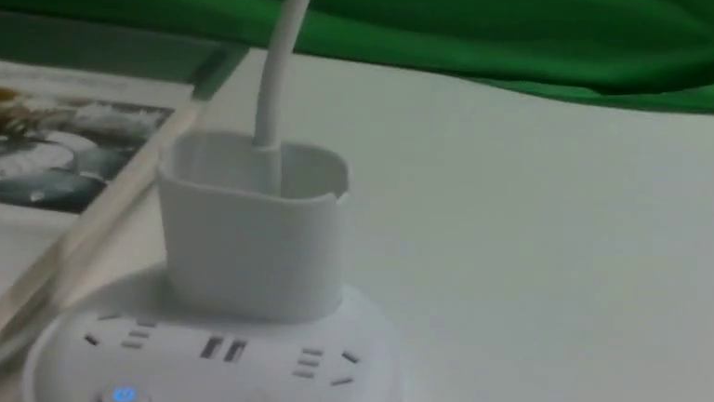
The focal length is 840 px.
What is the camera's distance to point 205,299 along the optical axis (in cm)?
33.3

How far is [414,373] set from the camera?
1.169 feet

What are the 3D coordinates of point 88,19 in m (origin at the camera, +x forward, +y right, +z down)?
(0.684, -0.200, -0.136)

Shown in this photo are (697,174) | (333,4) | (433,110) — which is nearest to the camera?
(697,174)

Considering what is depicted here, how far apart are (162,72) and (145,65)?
1.6cm

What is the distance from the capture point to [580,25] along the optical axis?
623 mm

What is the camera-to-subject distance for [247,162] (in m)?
0.336

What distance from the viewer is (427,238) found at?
45.2 centimetres

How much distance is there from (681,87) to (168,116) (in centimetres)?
38.1

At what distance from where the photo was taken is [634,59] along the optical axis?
0.627 m

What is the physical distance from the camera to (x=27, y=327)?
1.130 feet

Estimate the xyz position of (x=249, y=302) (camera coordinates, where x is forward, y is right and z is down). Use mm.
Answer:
(328, -41, 39)

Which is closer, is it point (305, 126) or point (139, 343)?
point (139, 343)

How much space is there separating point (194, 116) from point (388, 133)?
13.3cm

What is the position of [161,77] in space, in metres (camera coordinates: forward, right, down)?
(0.611, -0.133, -0.084)

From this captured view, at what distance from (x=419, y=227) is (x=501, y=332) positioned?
96 millimetres

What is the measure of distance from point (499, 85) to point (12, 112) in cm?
33.6

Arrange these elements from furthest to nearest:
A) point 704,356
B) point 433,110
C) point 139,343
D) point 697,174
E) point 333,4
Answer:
1. point 333,4
2. point 433,110
3. point 697,174
4. point 704,356
5. point 139,343

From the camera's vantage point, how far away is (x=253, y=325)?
12.91 inches

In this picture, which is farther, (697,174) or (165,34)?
(165,34)

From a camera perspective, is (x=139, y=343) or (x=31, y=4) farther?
(x=31, y=4)

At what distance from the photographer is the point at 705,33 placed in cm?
61.2

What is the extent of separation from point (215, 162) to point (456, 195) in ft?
0.630
